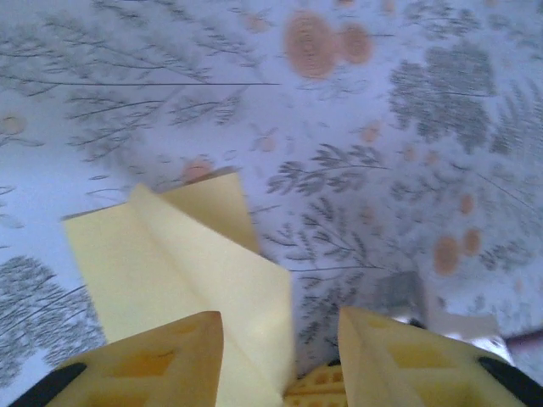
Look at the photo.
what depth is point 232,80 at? 20.3 centimetres
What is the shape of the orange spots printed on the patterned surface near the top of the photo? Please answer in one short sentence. The spots are roughly round.
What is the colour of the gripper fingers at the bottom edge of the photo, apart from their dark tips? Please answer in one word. Yellow
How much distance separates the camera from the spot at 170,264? 18.9 centimetres
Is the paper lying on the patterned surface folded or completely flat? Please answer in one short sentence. The paper is folded.
